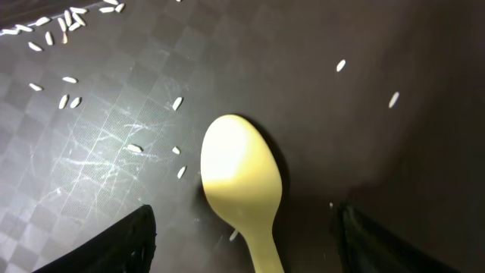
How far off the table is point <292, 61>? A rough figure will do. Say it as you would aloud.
zero centimetres
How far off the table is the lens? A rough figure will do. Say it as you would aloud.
eleven centimetres
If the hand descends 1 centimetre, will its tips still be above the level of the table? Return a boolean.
true
